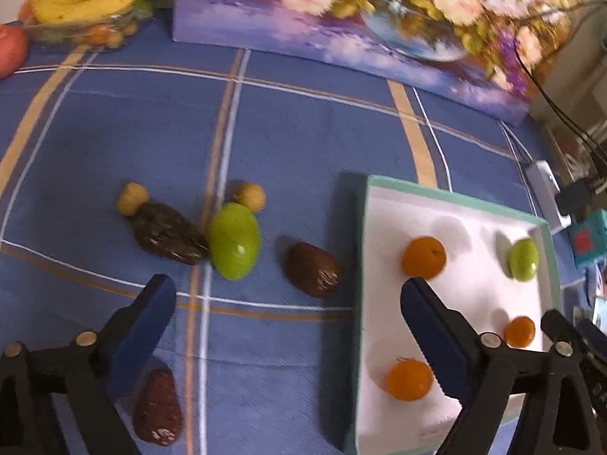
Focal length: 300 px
length estimate for the green fruit at x=233, y=231 (centimeters) = 5.3
nearer item, the green fruit at x=233, y=231 vs the tray at x=476, y=233 = green fruit
the small tangerine at x=423, y=259 camera depth (centimeters) = 21.1
gripper opening for the green fruit at x=233, y=231 (centimeters) = 3.5
